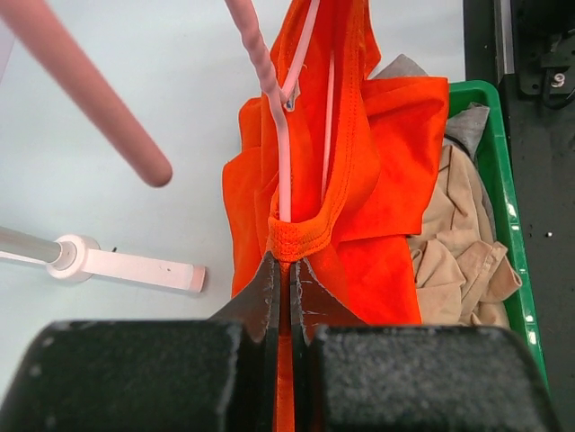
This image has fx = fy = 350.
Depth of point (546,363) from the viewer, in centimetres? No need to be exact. The depth is 32 centimetres.
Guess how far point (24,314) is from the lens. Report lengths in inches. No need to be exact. It's 18 inches away.
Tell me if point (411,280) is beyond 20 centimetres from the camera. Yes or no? yes
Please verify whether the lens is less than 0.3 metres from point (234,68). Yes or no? no
